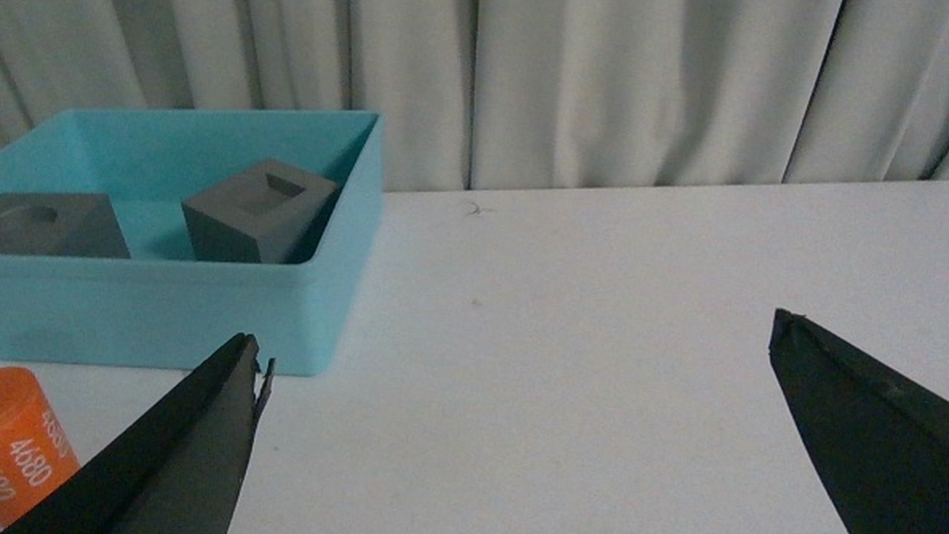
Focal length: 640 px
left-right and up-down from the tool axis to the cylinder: left: 0.231 meters, down: 0.195 meters
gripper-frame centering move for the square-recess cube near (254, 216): left: 0.146 meters, down: 0.179 meters
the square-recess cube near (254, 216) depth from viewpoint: 0.471 meters
